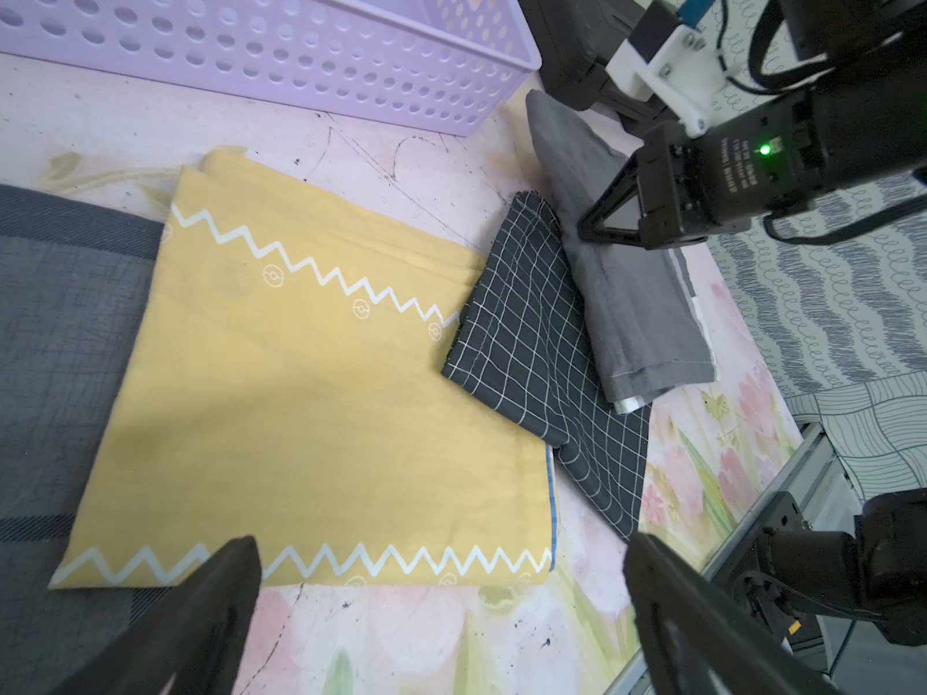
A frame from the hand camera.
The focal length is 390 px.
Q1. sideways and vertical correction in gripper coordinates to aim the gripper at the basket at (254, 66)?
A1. Left 0.114 m, up 0.119 m.

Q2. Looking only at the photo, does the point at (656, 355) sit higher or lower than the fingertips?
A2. Higher.

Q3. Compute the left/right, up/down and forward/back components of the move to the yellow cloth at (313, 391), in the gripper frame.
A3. Left 0.067 m, down 0.026 m, forward 0.107 m.

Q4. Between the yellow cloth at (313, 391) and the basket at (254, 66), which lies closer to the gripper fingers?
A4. The yellow cloth.

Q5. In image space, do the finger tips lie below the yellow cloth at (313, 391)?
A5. Yes.

